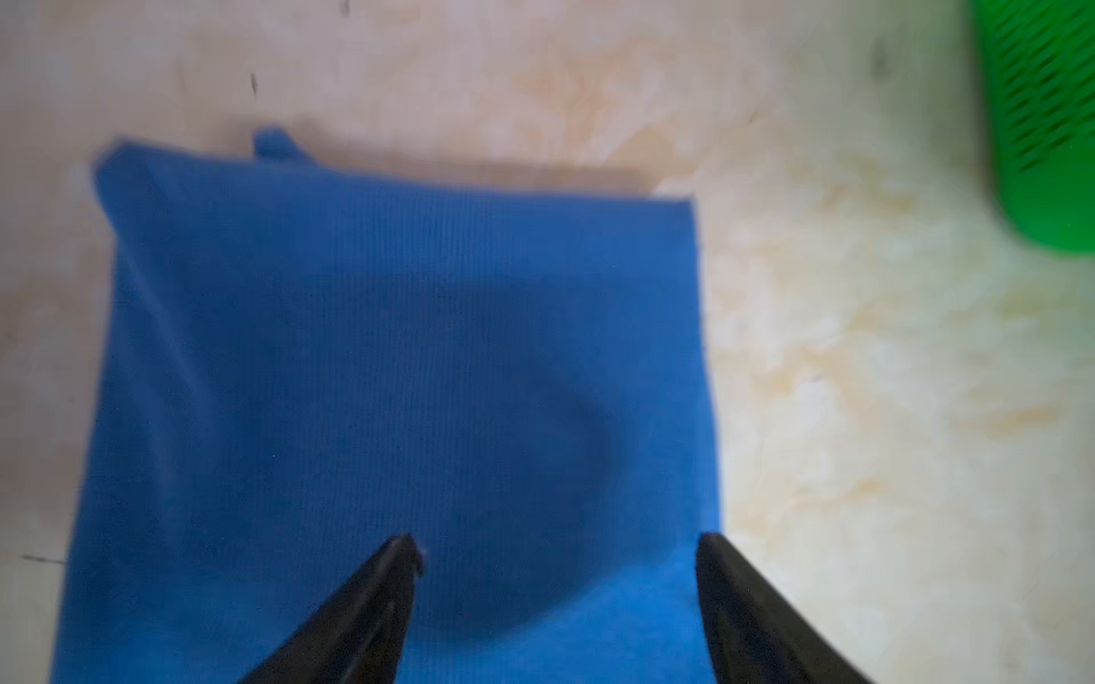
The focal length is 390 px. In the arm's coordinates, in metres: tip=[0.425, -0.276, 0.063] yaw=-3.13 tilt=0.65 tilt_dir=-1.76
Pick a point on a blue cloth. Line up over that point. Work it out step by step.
Blue cloth: at (402, 366)
Going straight down, the gripper lands at: (527, 505)
Gap right in the image ≈ -0.045 m
Gap up in the image ≈ 0.048 m
Image right, in the arm's axes = (cos(yaw), sin(yaw)) = (cos(-3.13), sin(-3.13)) = (-1.000, -0.012)
Image up, in the arm's axes = (-sin(yaw), cos(yaw)) = (0.012, -1.000)
Move = gap right × image right + gap up × image up = -0.045 × (-1.000, -0.012) + 0.048 × (0.012, -1.000) = (0.046, -0.047) m
Goal = tip + move = (0.425, -0.276) + (0.046, -0.047) = (0.471, -0.323) m
Distance to move = √(0.046² + (-0.047)²) = 0.066 m
Lined up before moving (within 0.02 m)? 0.066 ≥ 0.02, so no
